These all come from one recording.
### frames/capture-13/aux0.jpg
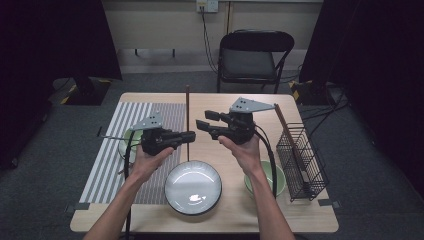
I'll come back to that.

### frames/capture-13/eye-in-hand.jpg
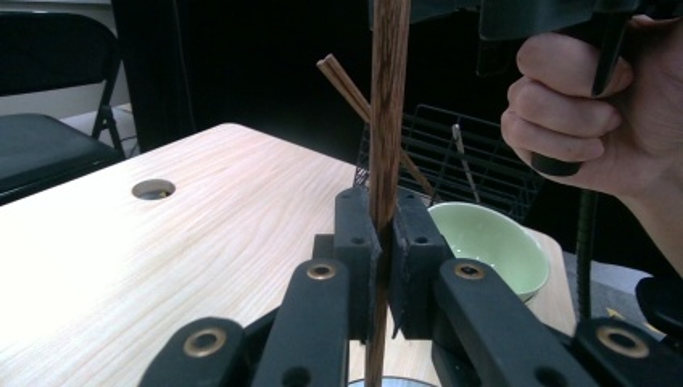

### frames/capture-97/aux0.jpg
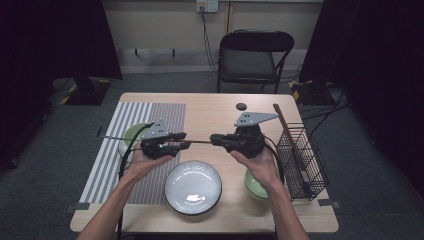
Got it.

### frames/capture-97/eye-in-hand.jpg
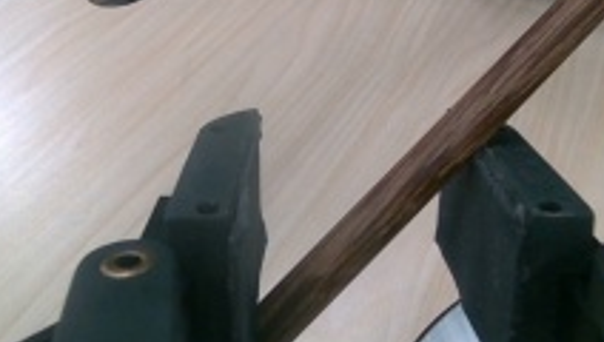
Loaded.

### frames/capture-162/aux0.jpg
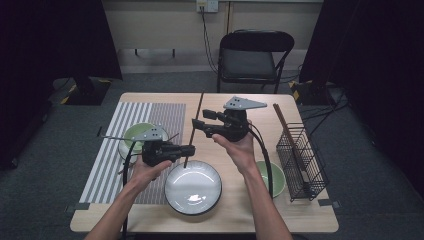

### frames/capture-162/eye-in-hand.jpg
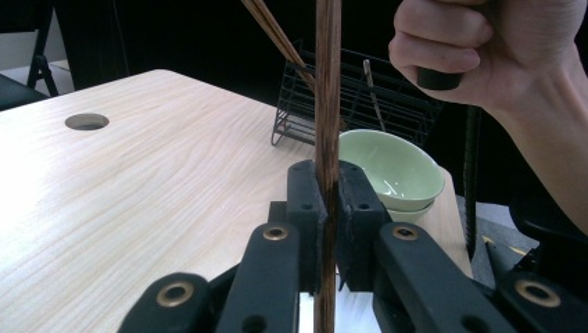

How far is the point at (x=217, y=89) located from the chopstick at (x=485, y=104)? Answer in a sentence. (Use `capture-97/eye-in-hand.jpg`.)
That's roughly 28.4 centimetres.
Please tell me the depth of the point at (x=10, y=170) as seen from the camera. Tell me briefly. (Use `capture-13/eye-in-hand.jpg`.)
About 78.0 centimetres from the camera.
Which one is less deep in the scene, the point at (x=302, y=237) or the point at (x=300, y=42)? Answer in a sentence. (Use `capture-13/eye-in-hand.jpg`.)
It's the point at (x=302, y=237).
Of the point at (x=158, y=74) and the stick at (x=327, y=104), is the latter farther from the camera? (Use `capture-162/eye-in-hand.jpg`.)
No.
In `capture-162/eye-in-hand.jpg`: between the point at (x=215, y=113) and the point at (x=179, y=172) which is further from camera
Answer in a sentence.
It's the point at (x=215, y=113).
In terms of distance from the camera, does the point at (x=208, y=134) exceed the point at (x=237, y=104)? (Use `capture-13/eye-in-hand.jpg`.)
No.
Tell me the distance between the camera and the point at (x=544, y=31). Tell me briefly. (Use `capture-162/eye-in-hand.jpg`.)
15.2 centimetres.
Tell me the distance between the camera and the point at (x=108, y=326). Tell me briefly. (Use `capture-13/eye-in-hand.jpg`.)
Depth: 27.9 centimetres.
